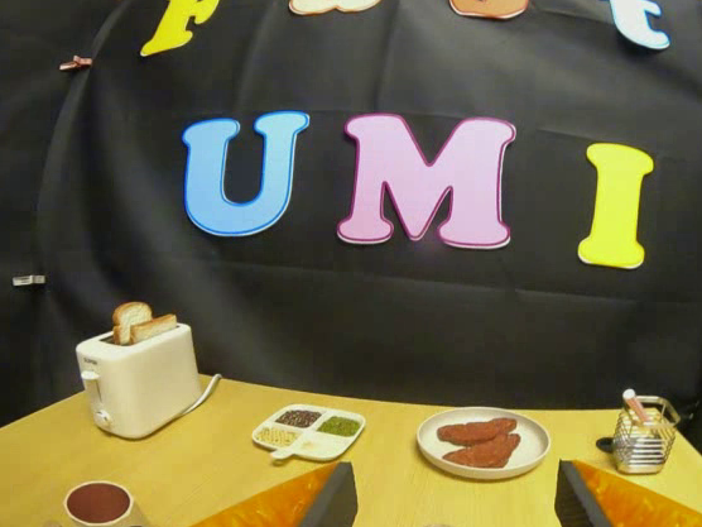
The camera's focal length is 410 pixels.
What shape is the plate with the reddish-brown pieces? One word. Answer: Round
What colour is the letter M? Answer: The letter M is pink.
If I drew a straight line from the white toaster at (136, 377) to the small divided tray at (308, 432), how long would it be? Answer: Around 0.289 metres.
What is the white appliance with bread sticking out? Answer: A toaster
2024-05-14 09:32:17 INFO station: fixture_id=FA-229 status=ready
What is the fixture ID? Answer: The fixture ID is FA-229.
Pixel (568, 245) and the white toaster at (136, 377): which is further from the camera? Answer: Pixel (568, 245).
